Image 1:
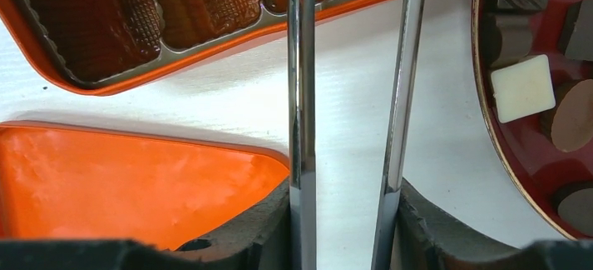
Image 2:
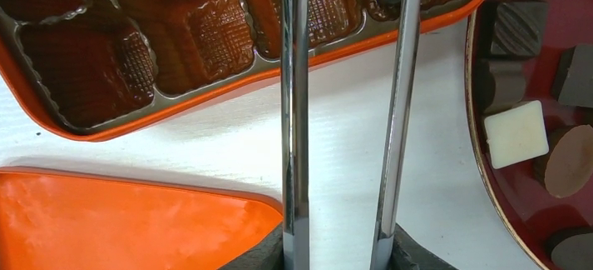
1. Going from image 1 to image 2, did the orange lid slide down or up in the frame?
down
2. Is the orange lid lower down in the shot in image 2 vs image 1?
yes
